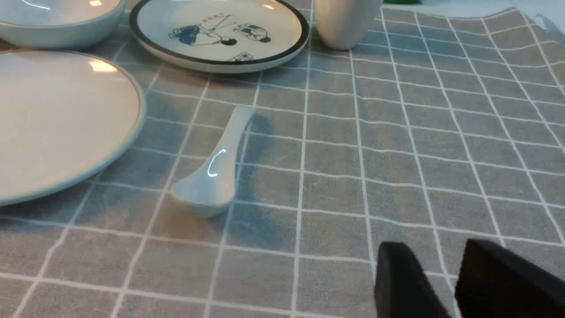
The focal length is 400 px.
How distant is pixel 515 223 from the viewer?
0.967ft

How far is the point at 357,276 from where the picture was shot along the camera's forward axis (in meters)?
0.248

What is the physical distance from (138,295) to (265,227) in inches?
3.40

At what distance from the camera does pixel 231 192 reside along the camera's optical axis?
10.27 inches

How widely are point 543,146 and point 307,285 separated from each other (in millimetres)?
270

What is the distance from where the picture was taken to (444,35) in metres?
0.512

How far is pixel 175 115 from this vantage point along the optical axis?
34.0 centimetres

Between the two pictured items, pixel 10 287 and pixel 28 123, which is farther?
pixel 28 123

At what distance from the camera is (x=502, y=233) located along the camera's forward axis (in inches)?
11.29

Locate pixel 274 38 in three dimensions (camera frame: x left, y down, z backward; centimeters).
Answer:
(1.7, -13.9, -43.5)

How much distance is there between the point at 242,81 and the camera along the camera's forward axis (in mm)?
387

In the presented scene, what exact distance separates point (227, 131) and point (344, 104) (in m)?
0.126

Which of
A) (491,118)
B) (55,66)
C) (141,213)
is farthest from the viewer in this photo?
(491,118)

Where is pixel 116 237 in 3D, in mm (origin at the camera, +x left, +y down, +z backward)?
(107, 44, -248)

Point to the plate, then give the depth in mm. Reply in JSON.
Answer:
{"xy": [58, 119], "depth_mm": 310}

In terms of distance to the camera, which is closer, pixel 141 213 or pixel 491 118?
pixel 141 213

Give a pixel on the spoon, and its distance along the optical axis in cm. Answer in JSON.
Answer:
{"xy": [218, 163], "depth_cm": 29.0}

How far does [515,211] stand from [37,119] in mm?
370

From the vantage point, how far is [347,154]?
32.9 centimetres
